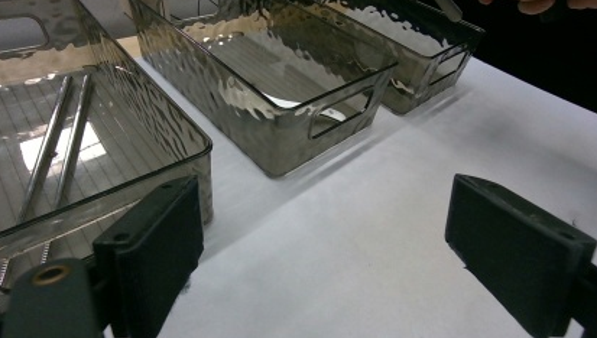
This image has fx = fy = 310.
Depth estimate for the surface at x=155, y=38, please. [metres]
0.328 metres
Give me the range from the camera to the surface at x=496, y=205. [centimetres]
7.8 centimetres
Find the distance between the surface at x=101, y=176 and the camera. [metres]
0.250 metres
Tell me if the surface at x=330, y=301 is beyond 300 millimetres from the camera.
no
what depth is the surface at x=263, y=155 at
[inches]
10.5 inches
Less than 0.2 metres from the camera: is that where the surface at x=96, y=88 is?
no
